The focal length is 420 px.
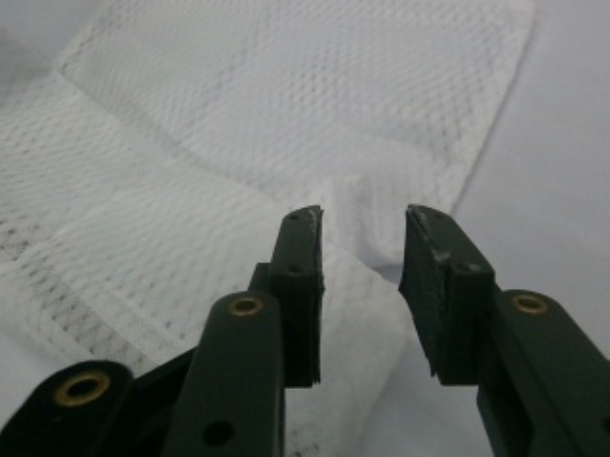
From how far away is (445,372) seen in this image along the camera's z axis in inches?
2.90

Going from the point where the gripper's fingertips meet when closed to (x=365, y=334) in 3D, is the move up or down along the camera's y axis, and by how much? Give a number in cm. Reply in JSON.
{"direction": "down", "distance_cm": 2.7}

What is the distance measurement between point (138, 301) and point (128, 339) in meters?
0.01

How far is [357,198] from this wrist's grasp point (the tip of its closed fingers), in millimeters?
69

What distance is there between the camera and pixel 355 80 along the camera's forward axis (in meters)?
0.21

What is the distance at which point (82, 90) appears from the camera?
283 millimetres

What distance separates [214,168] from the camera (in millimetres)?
216

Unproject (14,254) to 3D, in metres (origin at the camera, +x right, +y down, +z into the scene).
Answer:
(-0.137, 0.012, 0.207)

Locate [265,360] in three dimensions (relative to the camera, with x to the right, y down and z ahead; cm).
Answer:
(-0.5, 1.8, 5.8)

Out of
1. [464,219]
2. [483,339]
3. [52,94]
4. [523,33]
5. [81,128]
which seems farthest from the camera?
[52,94]

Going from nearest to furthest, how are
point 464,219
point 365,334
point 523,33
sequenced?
1. point 365,334
2. point 464,219
3. point 523,33

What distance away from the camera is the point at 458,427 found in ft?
0.43

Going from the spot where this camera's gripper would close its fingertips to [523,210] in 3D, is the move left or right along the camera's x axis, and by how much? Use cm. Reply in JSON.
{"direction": "right", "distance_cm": 6.8}

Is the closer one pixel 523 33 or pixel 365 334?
pixel 365 334

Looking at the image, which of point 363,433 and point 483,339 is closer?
point 483,339

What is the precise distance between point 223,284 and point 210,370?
10.7 cm

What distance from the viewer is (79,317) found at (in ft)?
0.56

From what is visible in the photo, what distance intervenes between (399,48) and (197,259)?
0.493 feet

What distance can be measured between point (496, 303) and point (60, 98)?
302 mm

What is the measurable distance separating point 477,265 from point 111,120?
242mm

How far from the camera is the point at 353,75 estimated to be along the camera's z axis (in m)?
0.22

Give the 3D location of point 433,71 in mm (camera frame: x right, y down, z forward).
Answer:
(64, -79, 202)

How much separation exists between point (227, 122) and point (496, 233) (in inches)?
5.89

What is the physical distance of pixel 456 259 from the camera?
0.240 feet

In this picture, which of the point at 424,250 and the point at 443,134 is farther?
the point at 443,134

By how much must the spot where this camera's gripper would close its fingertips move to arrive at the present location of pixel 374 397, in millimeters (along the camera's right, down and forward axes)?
(5, 51, 28)

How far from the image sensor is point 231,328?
65 millimetres
